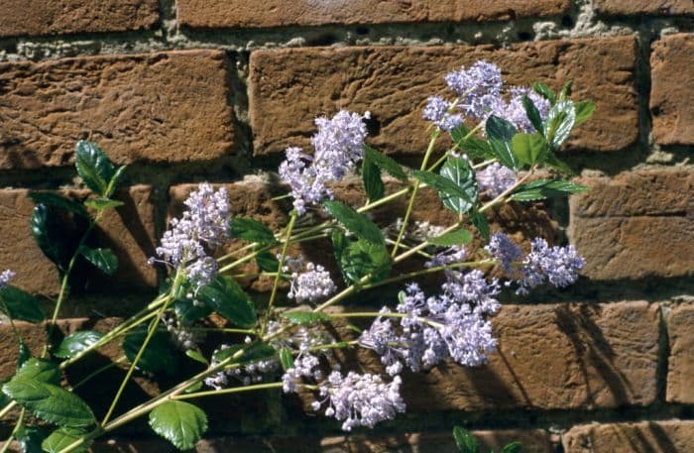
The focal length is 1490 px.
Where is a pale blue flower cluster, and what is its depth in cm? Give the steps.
Position in the image: (197, 235)
Edges: (183, 272), (213, 187)
Span in the image = √((213 - 183)² + (272 - 187)²) = 90 px
Real span ≈ 4.7 cm
Depth = focal length × real span / span in the image = 1490 × 4.7 / 90 = 77.8 cm
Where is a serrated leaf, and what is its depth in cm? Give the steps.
Position in the image: (355, 221)
Edges: (323, 201), (385, 243)
Span in the image = √((385 - 323)² + (243 - 201)²) = 75 px
Real span ≈ 3.9 cm
Depth = focal length × real span / span in the image = 1490 × 3.9 / 75 = 77.5 cm
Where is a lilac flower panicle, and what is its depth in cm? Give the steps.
Position in the image: (496, 179)
Edges: (477, 182), (515, 175)
Span in the image = √((515 - 477)² + (182 - 175)²) = 39 px
Real span ≈ 2.2 cm
Depth = focal length × real span / span in the image = 1490 × 2.2 / 39 = 84.1 cm
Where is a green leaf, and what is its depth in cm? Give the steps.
Position in the image: (546, 189)
Edges: (511, 195), (587, 187)
Span in the image = √((587 - 511)² + (195 - 187)²) = 76 px
Real span ≈ 4.1 cm
Depth = focal length × real span / span in the image = 1490 × 4.1 / 76 = 80.4 cm
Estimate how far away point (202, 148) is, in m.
0.859
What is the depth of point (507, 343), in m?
0.865
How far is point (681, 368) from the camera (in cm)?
86.7
